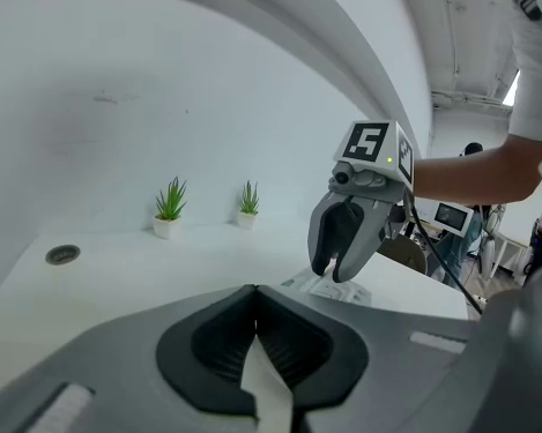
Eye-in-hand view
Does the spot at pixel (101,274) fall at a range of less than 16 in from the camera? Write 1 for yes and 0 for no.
1
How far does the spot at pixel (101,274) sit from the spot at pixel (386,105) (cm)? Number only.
155.4
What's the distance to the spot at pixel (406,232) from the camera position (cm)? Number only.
177.5
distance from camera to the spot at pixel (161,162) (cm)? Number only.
33.5
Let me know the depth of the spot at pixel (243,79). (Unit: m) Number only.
0.382
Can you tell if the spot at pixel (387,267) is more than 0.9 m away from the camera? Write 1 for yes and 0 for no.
0
